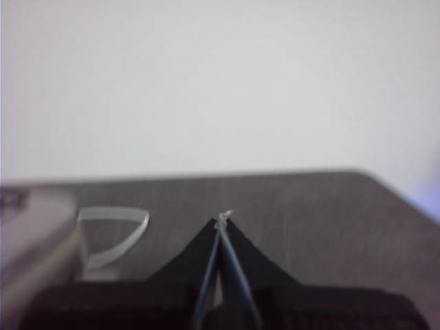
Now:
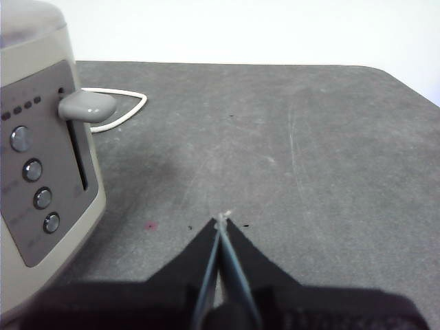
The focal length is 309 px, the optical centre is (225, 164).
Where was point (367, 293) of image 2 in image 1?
on the gripper
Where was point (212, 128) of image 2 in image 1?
hidden
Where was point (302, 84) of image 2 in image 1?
[294, 193]
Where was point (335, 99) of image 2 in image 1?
[327, 209]
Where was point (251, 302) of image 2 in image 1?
on the gripper
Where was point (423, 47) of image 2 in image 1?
[403, 148]
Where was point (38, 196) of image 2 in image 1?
out of view
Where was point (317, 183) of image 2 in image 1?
hidden
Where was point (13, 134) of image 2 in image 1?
out of view
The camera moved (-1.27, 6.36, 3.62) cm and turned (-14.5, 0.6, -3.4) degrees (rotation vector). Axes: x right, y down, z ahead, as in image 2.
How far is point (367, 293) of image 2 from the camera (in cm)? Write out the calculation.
In image 1: it moves with the camera, so can't triangulate
Estimated depth ≈ 5.8 cm
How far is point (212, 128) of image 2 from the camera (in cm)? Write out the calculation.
In image 1: hidden, so can't triangulate
Estimated depth ≈ 46.0 cm
